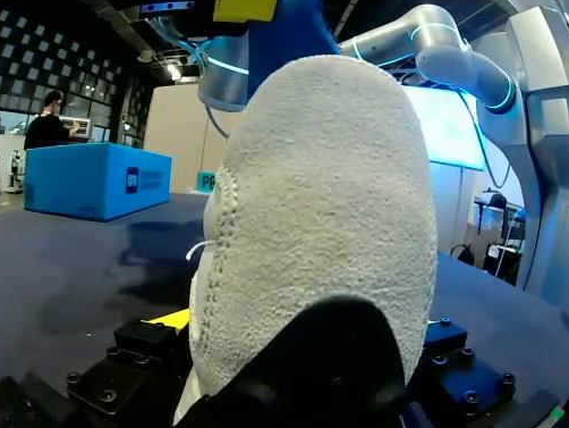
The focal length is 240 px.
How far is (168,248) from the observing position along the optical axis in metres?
0.280

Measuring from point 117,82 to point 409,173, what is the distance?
6.936 meters

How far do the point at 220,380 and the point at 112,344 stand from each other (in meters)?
0.087

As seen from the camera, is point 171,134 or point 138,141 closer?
point 171,134

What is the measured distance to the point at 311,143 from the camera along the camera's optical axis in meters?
0.073

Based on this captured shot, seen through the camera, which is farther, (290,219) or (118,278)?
(118,278)

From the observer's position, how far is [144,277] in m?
0.188

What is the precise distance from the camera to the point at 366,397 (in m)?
0.045

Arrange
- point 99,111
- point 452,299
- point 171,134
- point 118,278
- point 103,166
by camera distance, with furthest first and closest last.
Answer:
1. point 99,111
2. point 171,134
3. point 103,166
4. point 452,299
5. point 118,278

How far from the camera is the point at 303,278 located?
63 mm

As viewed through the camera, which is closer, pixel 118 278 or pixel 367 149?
pixel 367 149

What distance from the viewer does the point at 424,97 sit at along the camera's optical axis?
61.67 inches

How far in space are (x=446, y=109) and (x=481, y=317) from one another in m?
1.943

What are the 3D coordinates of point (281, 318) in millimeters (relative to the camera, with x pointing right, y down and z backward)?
(-1, 28, -61)

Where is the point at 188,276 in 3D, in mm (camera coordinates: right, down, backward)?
(-92, 59, -212)

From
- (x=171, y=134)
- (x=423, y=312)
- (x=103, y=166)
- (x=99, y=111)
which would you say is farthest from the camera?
(x=99, y=111)

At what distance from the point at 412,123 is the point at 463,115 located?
200.0 cm

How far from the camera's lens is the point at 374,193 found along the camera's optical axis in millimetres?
67

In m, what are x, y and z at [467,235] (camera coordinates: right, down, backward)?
(2.209, 0.252, -2.275)

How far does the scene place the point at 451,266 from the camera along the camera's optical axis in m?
0.312

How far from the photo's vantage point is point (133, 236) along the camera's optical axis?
29.9 cm

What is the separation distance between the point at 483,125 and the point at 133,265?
0.821m

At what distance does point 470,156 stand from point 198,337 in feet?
6.652
